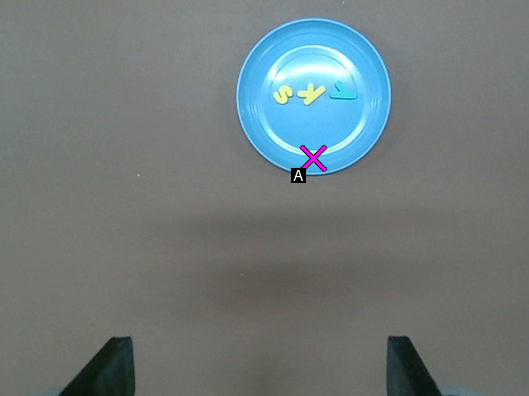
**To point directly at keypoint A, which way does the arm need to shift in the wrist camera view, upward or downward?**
up

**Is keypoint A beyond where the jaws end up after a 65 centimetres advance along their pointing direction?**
no

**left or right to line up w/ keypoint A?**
right

